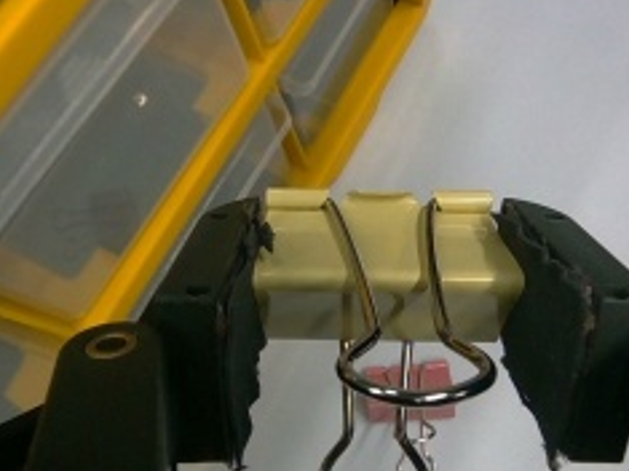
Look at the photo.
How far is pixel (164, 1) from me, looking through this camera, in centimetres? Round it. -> about 15 centimetres
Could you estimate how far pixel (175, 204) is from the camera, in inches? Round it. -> about 8 inches
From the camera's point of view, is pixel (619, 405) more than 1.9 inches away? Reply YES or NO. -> YES
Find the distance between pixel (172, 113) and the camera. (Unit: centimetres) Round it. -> about 19 centimetres
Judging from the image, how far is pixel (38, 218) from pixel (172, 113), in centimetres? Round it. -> about 6 centimetres
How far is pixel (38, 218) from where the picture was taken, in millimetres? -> about 161 millimetres
